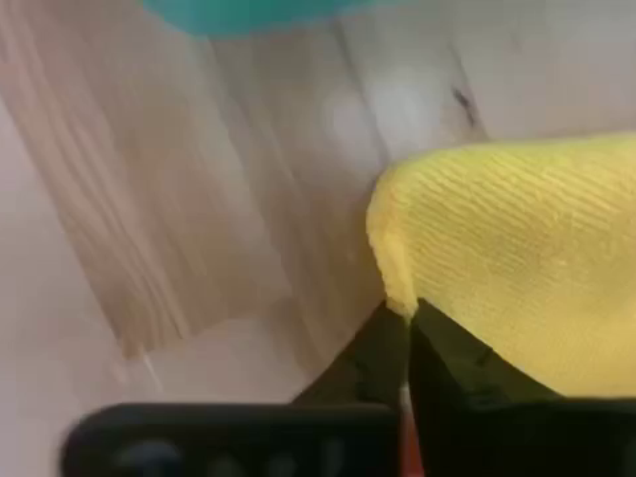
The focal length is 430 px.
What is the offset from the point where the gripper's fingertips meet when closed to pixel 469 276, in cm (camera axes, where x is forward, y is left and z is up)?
(0.1, -1.9, 0.9)

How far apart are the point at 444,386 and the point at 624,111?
9.8cm

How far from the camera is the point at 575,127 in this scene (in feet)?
0.36

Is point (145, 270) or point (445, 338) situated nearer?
point (445, 338)

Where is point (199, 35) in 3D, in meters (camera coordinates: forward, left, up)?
(0.105, 0.028, 0.048)

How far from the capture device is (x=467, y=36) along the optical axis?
0.353 ft

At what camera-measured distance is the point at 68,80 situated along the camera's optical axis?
105 mm

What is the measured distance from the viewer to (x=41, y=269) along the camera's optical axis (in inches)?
4.25

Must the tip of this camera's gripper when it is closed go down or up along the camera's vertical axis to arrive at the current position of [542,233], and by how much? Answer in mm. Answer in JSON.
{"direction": "up", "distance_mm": 20}

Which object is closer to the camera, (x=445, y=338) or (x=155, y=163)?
(x=445, y=338)

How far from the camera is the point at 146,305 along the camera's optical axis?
11.0 centimetres

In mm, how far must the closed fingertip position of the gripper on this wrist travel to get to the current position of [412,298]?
7

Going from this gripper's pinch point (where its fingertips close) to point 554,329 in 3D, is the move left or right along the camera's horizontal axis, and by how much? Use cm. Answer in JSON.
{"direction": "right", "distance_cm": 4.4}

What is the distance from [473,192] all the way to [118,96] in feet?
0.29

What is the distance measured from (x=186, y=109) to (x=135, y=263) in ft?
0.13

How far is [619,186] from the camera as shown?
103 mm

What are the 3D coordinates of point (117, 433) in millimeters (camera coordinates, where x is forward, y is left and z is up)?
(37, 17, -16)

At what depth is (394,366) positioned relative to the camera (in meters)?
0.07

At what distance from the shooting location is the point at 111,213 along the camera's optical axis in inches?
4.23

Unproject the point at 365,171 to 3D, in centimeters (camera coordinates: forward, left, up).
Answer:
(10.9, -1.2, 1.7)

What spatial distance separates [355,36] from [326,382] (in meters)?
0.08

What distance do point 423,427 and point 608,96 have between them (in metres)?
0.10

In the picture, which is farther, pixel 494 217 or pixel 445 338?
pixel 494 217

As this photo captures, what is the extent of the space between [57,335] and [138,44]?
0.238 feet

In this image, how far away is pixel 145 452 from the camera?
0.123 ft
